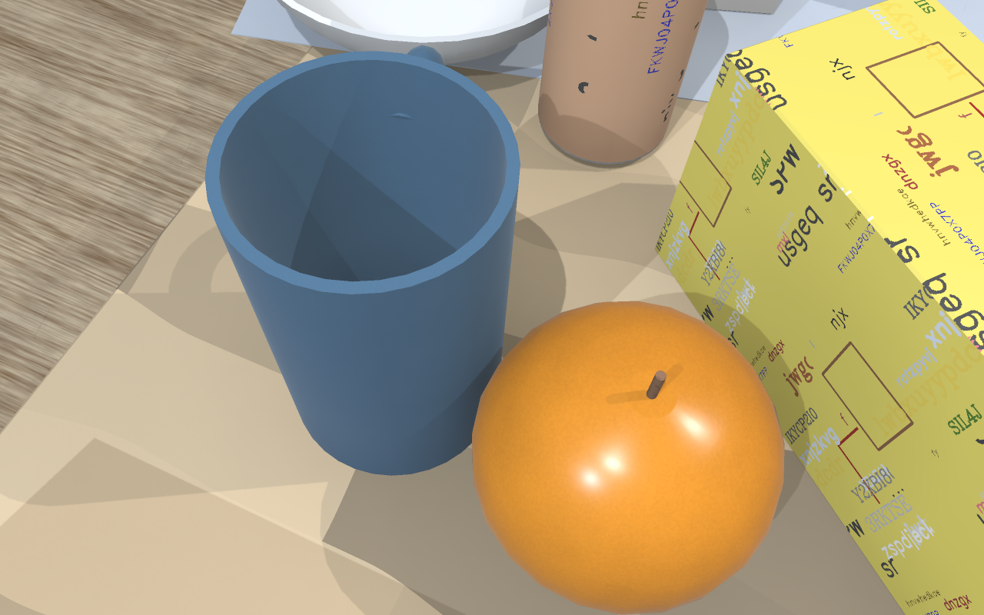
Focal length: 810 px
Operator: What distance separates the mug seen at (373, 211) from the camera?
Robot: Estimated at 24.5 cm.
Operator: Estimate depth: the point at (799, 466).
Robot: Its depth is about 26.3 cm.
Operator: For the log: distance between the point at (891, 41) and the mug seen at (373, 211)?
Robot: Close to 15.4 cm.
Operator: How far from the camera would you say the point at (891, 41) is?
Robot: Approximately 22.6 cm.
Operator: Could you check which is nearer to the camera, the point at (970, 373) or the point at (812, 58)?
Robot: The point at (970, 373) is closer.
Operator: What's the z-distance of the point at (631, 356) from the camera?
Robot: 19.6 cm, roughly.
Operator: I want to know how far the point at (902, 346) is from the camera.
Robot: Roughly 20.0 cm from the viewpoint.
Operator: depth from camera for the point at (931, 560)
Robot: Looks like 22.0 cm.
